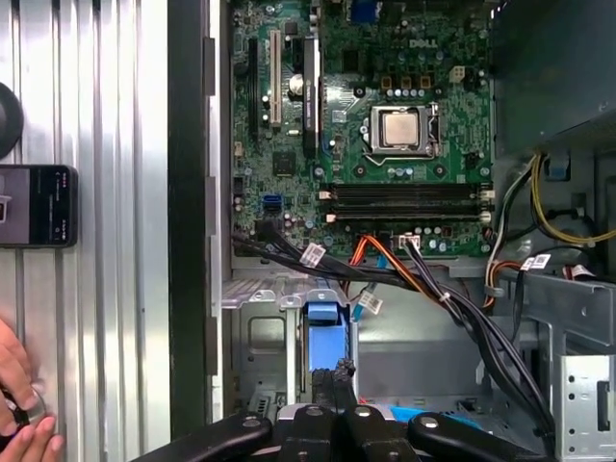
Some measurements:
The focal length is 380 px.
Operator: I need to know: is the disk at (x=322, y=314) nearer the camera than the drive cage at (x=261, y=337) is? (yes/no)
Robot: yes
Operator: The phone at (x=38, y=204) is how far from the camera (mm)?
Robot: 359
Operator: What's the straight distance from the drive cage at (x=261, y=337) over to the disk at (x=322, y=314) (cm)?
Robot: 17.6
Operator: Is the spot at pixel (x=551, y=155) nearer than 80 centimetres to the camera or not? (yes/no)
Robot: yes
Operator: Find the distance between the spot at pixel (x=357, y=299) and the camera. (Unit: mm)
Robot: 318
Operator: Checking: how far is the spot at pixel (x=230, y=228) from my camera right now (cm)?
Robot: 35.4
